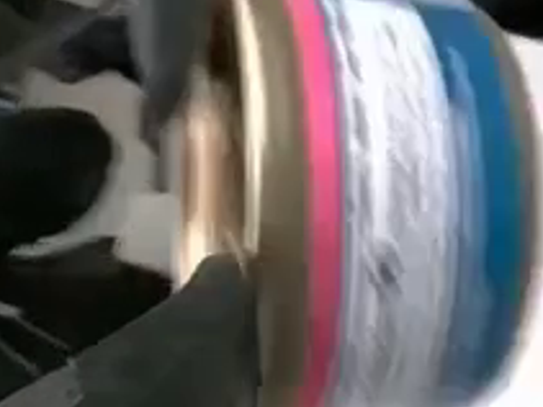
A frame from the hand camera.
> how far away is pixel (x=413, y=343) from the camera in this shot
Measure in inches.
about 4.6 inches
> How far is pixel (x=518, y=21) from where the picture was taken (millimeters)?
about 234 millimeters
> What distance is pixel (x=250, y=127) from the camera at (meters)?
about 0.111 meters
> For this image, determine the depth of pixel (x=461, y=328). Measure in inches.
about 4.7 inches
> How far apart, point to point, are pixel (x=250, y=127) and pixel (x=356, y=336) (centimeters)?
about 3.2 centimeters
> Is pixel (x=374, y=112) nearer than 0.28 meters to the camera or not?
yes
